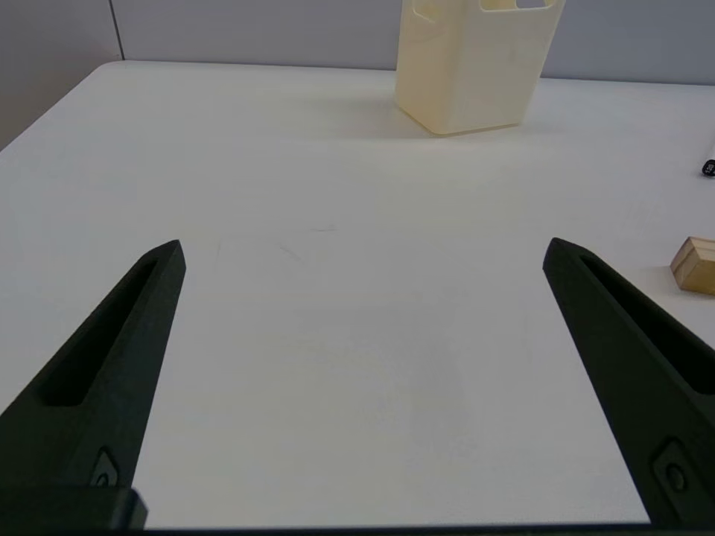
measured depth of pixel column 65, row 222	13 inches
pixel column 71, row 123 rearward offset from pixel column 46, row 468	15 inches
measured distance pixel column 540, row 365 to pixel column 431, row 155	9 inches
sensor-to-pixel column 1, row 100 distance	23 inches
pixel column 431, row 155 camera depth	17 inches
